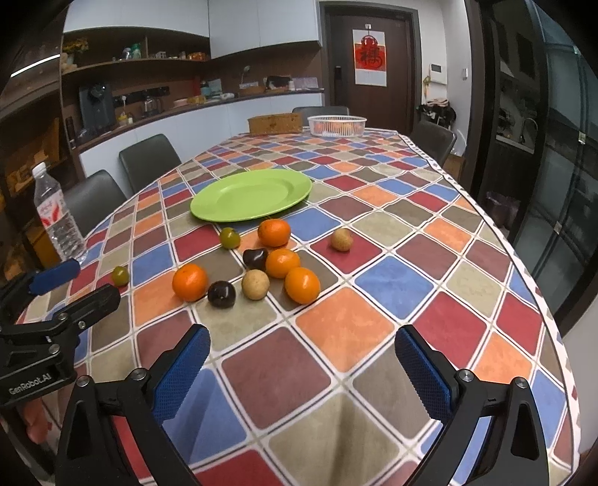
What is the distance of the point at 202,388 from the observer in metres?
0.15

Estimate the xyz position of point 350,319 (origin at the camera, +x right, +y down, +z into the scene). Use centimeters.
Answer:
(4.3, 5.6, 20.0)

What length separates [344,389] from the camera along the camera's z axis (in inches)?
5.91

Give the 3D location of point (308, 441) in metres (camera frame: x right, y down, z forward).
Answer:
(0.004, 0.125, 0.120)

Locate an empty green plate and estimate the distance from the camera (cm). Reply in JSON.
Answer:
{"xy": [251, 194], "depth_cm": 41.0}

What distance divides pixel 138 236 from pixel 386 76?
8.453ft

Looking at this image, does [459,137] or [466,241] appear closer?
[466,241]

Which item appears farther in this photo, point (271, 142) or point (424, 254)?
point (271, 142)

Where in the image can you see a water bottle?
[58,217]

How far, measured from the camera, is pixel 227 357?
0.17 m

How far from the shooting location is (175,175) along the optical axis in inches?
24.76

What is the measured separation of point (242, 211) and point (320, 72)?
2175 millimetres

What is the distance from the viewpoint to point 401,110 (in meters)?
1.93

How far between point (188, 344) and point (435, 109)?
234.7 centimetres

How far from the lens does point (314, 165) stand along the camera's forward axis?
0.54 metres

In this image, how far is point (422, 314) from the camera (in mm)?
195

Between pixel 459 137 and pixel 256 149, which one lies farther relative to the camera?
pixel 459 137

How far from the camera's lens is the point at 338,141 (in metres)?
0.78

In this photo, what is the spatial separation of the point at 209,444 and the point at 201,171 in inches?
26.45

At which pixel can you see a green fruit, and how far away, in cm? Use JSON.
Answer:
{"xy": [229, 238], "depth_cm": 27.8}
